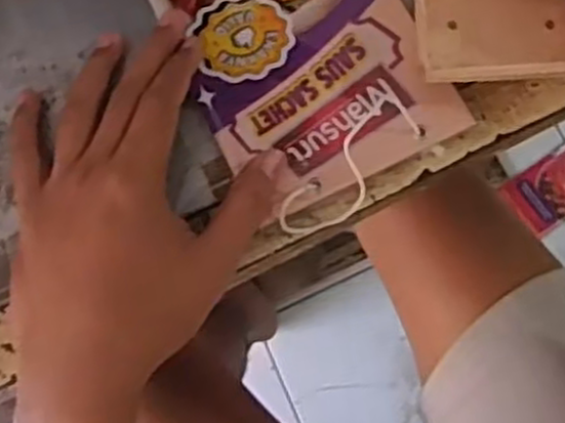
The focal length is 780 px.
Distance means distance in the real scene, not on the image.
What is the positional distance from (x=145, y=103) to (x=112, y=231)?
0.214 feet

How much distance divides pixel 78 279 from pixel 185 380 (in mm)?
365

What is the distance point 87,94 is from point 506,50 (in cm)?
21.4

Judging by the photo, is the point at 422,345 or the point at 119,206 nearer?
the point at 119,206

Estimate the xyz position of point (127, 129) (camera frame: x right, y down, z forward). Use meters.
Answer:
(-0.073, -0.040, 0.375)

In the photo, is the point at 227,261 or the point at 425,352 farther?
the point at 425,352

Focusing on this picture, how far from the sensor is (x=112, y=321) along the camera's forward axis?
35.1 centimetres

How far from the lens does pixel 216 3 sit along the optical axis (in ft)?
1.405

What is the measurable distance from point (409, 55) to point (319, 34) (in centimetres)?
5.1

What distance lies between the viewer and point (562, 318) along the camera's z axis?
56.6 centimetres

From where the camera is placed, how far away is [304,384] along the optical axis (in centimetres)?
128.0

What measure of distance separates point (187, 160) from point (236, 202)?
48 millimetres

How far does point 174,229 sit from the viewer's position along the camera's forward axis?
1.226ft

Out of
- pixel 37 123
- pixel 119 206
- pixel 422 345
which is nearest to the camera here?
pixel 119 206

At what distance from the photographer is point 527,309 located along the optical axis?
0.571 m

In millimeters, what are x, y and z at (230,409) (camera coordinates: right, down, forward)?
(-44, 169, 709)

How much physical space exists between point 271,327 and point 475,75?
3.110 ft

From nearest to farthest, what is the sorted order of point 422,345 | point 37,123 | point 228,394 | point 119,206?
point 119,206, point 37,123, point 422,345, point 228,394

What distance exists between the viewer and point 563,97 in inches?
16.13

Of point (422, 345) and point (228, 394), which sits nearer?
point (422, 345)

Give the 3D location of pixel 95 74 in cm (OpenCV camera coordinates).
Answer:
(-9.8, -7.3, 41.3)

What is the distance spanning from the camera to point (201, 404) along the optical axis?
69.3cm

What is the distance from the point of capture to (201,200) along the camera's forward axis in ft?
1.328
